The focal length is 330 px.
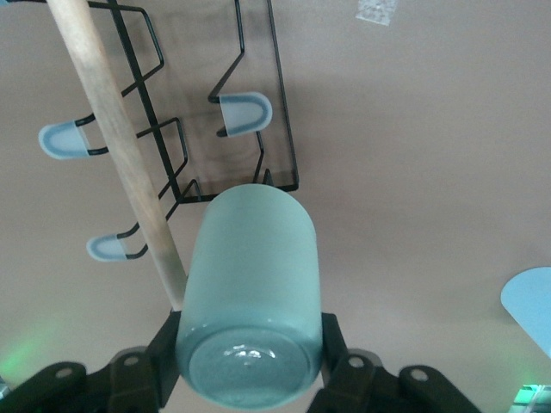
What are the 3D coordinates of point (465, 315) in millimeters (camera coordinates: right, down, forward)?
(235, 135, 413)

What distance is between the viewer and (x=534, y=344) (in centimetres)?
43.0

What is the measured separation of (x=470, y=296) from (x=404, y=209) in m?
0.15

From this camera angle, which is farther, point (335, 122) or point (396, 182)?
point (396, 182)

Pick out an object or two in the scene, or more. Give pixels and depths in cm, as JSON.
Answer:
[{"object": "green cup", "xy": [250, 292], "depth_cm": 12.8}, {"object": "wooden handle", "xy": [120, 145], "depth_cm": 16.6}]

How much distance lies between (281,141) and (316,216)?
9.1cm

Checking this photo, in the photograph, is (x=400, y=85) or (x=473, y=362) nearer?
(x=400, y=85)

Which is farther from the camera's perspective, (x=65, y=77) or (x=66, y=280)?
(x=66, y=280)

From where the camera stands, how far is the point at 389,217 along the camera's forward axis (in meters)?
0.35

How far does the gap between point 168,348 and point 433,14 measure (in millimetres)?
300

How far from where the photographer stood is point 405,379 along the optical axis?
0.10m

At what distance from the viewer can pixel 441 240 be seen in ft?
1.19

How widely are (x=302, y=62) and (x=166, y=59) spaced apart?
0.398 ft

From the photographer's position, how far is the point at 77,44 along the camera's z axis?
0.14 metres

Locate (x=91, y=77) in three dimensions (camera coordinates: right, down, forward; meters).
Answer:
(-0.085, -0.060, 0.150)

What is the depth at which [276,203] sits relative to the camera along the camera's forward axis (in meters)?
0.18

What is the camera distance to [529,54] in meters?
0.27

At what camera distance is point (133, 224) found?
384 mm
